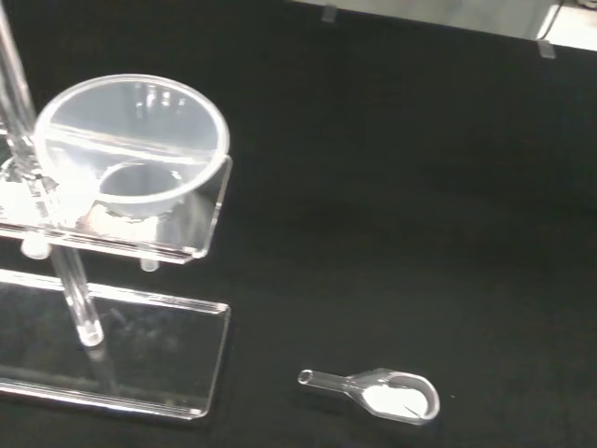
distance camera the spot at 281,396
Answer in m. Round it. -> 0.44
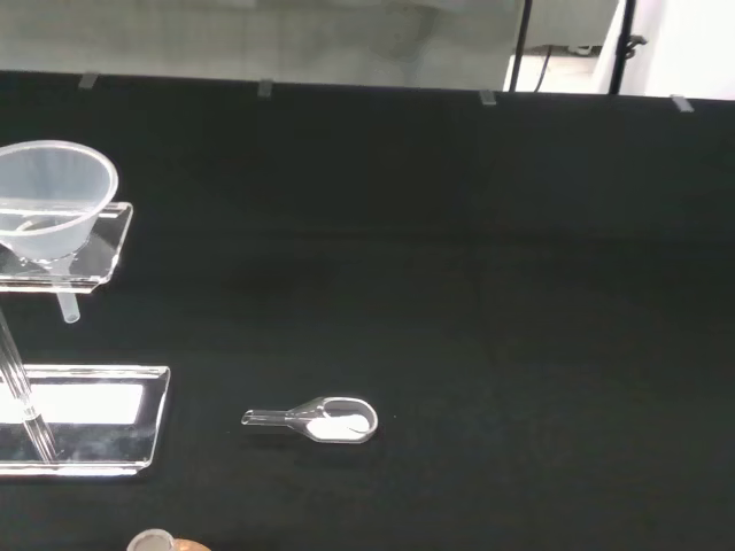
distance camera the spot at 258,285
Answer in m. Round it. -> 0.68
